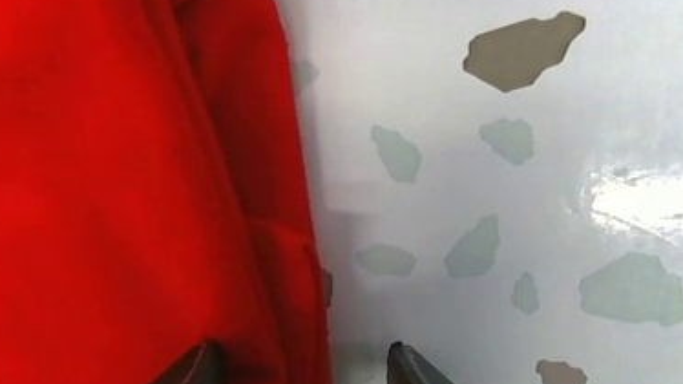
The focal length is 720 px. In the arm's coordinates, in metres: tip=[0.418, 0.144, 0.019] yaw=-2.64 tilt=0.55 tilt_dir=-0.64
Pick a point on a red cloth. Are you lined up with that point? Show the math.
Red cloth: pixel (8, 154)
Spot straight below the gripper: (301, 363)
Offset right in the image ≈ -0.051 m
Offset up in the image ≈ 0.044 m
Image right, in the arm's axes = (cos(yaw), sin(yaw)) = (cos(-2.64), sin(-2.64)) = (-0.877, -0.481)
Image up, in the arm's axes = (-sin(yaw), cos(yaw)) = (0.481, -0.877)
Move = offset right × image right + offset up × image up = -0.051 × (-0.877, -0.481) + 0.044 × (0.481, -0.877) = (0.066, -0.014) m
New position = tip + move = (0.418, 0.144) + (0.066, -0.014) = (0.484, 0.130) m
Length of the move = √(0.066² + (-0.014)²) = 0.067 m
Lined up (within 0.02 m)? 0.067 ≥ 0.02, so no
